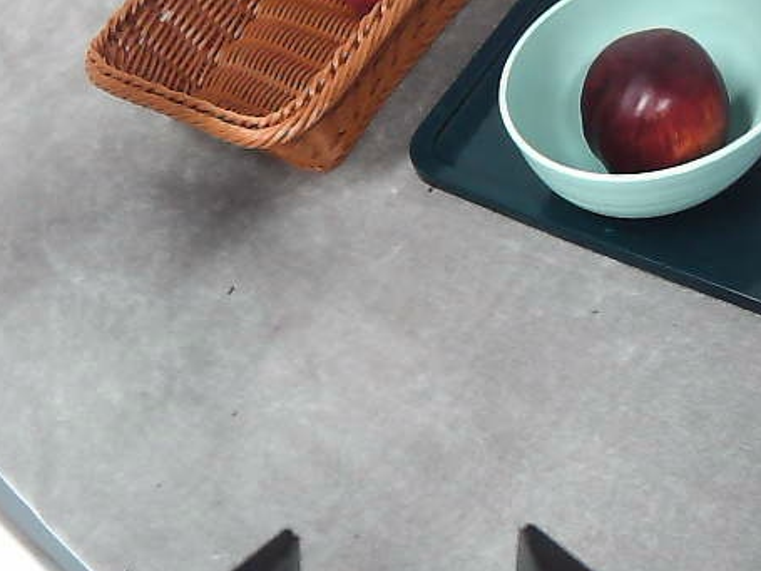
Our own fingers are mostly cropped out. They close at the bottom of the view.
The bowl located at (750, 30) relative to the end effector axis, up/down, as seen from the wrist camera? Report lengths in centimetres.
Up: 9.0 centimeters
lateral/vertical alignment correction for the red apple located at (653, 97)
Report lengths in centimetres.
Right: 9.9 centimeters and up: 6.4 centimeters
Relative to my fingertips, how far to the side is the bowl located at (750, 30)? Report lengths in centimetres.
Right: 14.5 centimeters
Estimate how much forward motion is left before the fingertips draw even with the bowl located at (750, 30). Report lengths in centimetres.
About 24.5 centimeters
